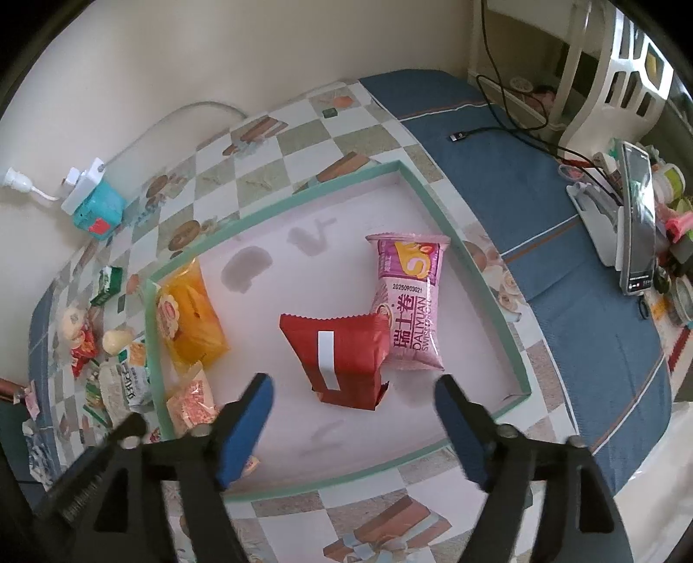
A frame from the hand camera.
the spot at (415, 411) distance from viewpoint: 18.1 cm
the spot at (266, 101) ↔ the spot at (491, 152) distance: 35.6 cm
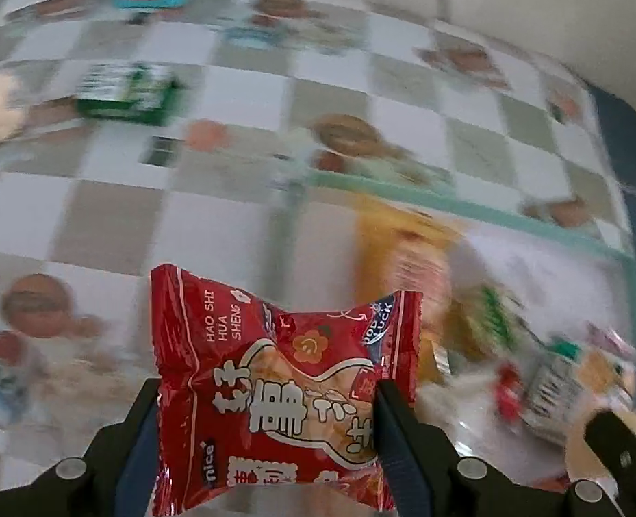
the spot at (293, 473) distance from viewpoint: 9.5 cm
the spot at (295, 379) ↔ the spot at (621, 206) distance: 41.8 cm
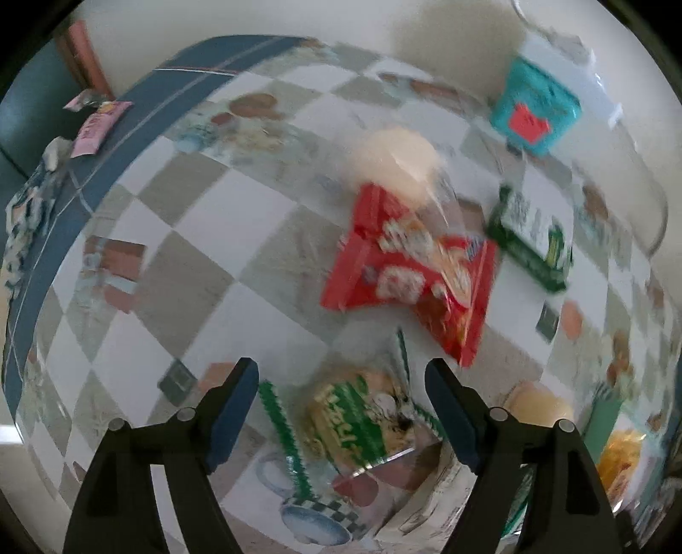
the spot at (346, 93) distance from viewpoint: 19.6 cm
the spot at (161, 257) ↔ the spot at (239, 295) distance: 6.8 cm
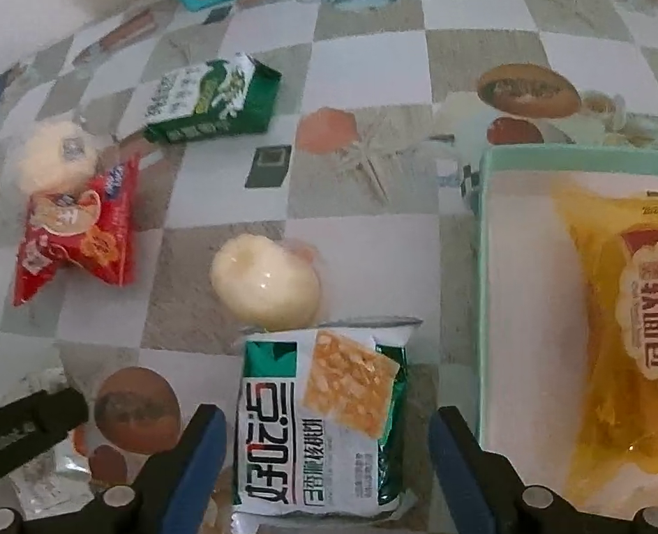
the spot at (243, 149) distance from viewpoint: 21.1 cm
the spot at (491, 498) ↔ the spot at (342, 286) distance: 11.0 cm
